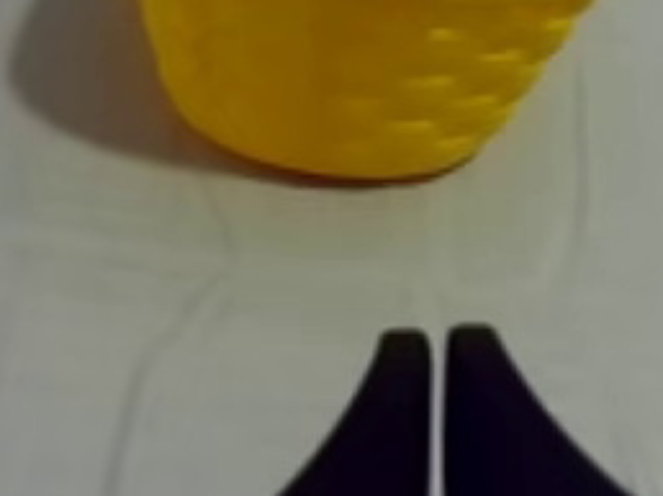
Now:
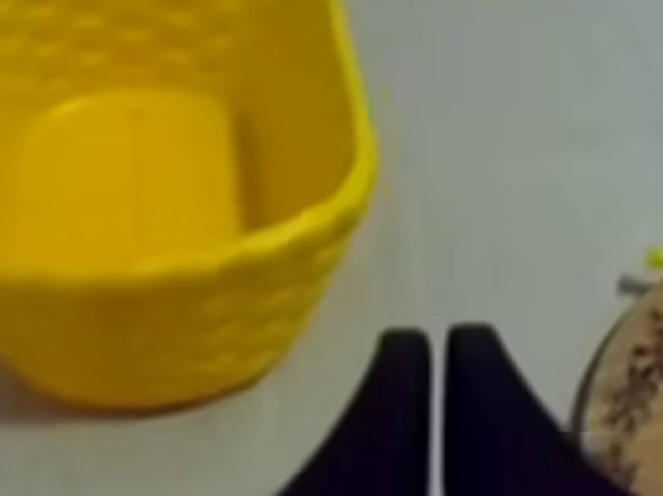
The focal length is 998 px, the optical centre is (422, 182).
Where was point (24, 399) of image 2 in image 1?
[179, 150]
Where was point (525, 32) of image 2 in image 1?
out of view
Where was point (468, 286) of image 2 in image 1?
[649, 157]
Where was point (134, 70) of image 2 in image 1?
out of view
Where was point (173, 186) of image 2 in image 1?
hidden
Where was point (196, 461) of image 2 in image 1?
[359, 241]
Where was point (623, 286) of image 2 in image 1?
out of view
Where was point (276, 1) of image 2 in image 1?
out of view
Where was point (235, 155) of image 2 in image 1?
out of view
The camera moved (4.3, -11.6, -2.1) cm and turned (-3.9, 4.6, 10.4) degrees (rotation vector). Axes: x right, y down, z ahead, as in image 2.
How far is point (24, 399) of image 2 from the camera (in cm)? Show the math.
In image 1: (179, 150)
Lens distortion: too large to triangulate
Estimated depth ≈ 41.2 cm
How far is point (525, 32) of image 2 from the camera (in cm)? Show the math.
In image 1: out of view, so can't triangulate
Estimated depth ≈ 64.9 cm
